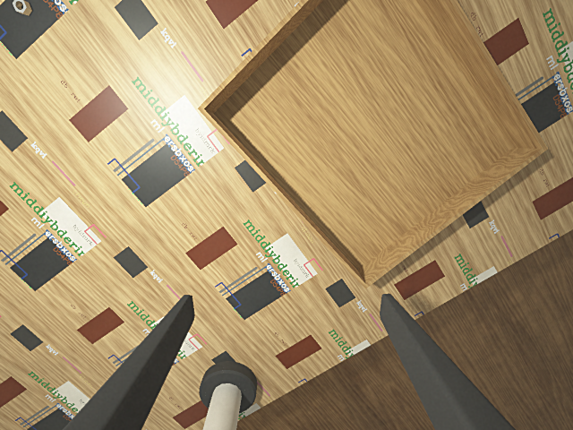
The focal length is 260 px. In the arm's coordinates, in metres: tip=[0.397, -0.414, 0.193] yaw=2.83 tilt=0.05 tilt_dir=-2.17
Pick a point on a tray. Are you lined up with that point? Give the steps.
Tray: at (375, 123)
Spot straight below the gripper: (283, 199)
Offset right in the image: about 0.115 m
Offset up in the image: about 0.095 m
Image right, in the arm's axes = (cos(yaw), sin(yaw)) = (cos(2.83), sin(2.83)) = (-0.952, 0.307)
Image up, in the arm's axes = (-sin(yaw), cos(yaw)) = (-0.307, -0.952)
Move = offset right * image right + offset up * image up = 0.115 * (-0.952, 0.307) + 0.095 * (-0.307, -0.952) = (-0.139, -0.055) m
Goal = tip + move = (0.397, -0.414) + (-0.139, -0.055) = (0.258, -0.469) m
Length of the move = sqrt((-0.139)^2 + (-0.055)^2) = 0.149 m
Lined up (within 0.02 m)? 0.149 >= 0.02, so no
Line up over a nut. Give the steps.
Nut: at (25, 9)
Spot straight below the gripper: (283, 199)
Offset right in the image: about -0.279 m
Offset up in the image: about 0.215 m
Image right, in the arm's axes = (cos(yaw), sin(yaw)) = (cos(2.83), sin(2.83)) = (-0.952, 0.307)
Image up, in the arm's axes = (-sin(yaw), cos(yaw)) = (-0.307, -0.952)
Move = offset right * image right + offset up * image up = -0.279 * (-0.952, 0.307) + 0.215 * (-0.307, -0.952) = (0.200, -0.290) m
Goal = tip + move = (0.397, -0.414) + (0.200, -0.290) = (0.597, -0.704) m
Length of the move = sqrt(0.200^2 + (-0.290)^2) = 0.352 m
Lined up before moving (within 0.02 m)? 0.352 >= 0.02, so no
